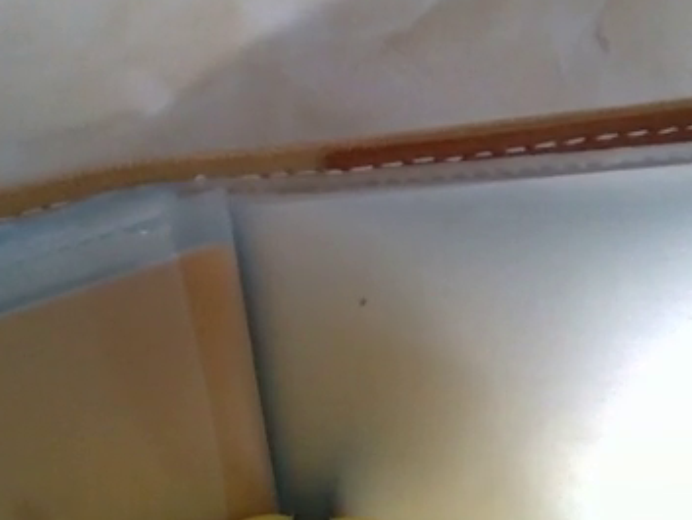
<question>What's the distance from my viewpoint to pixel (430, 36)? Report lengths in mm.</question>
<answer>Roughly 102 millimetres from the viewpoint.</answer>
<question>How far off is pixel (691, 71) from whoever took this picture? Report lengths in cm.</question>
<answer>Close to 13.1 centimetres.</answer>
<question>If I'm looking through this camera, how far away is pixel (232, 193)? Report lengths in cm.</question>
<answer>The camera is 8.1 centimetres from pixel (232, 193).</answer>
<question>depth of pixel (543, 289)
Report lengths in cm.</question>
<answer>Depth: 7.9 centimetres.</answer>
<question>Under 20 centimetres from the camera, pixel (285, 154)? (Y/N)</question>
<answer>Y</answer>
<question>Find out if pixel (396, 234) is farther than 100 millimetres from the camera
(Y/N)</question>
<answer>N</answer>
